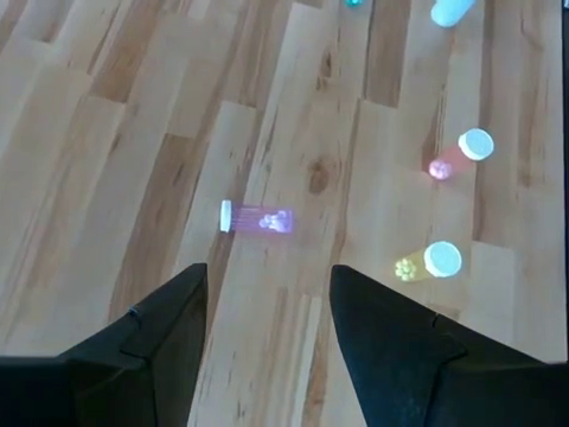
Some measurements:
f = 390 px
Along the approach direction, how far must the gripper still advance to reach the pink-capped bottle at pixel (473,148)?
A: 0.401 meters
B: 0.226 meters
C: 0.072 meters
D: 0.128 meters
-> B
What lateral correction lines the TCP up with the pink-capped bottle at pixel (473,148)?
A: right 0.186 meters
B: left 0.186 meters
-> A
